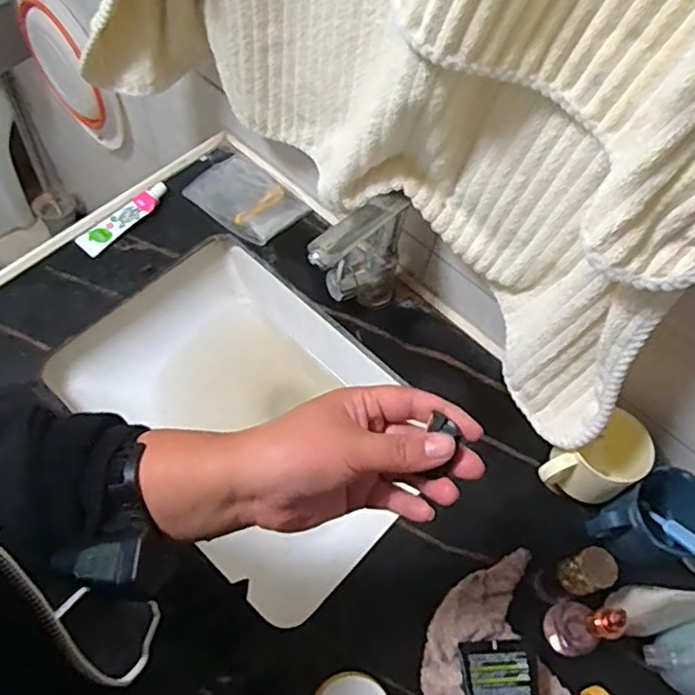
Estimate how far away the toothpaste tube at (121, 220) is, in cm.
83.1
